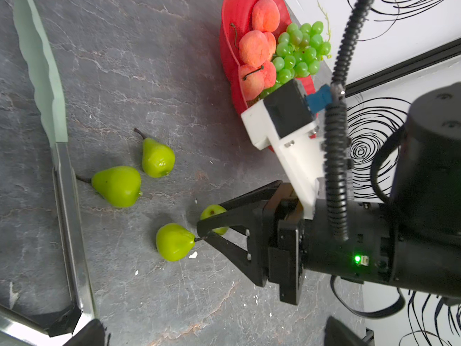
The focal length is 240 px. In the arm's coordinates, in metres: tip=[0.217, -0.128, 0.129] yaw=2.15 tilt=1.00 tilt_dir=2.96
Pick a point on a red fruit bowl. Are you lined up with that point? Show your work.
Red fruit bowl: at (228, 53)
Where the gripper would land if lowered straight down: (95, 287)
Error right in the image ≈ 0.111 m
Error up in the image ≈ 0.228 m
Image right, in the arm's axes = (cos(yaw), sin(yaw)) = (cos(2.15), sin(2.15)) = (-0.547, 0.837)
Image up, in the arm's axes = (-sin(yaw), cos(yaw)) = (-0.837, -0.547)
Move = error right × image right + error up × image up = 0.111 × (-0.547, 0.837) + 0.228 × (-0.837, -0.547) = (-0.252, -0.032) m
Target = tip + move = (0.217, -0.128) + (-0.252, -0.032) = (-0.035, -0.160) m
Distance to move = √((-0.252)² + (-0.032)²) = 0.254 m
Lined up (within 0.02 m)? 0.254 ≥ 0.02, so no
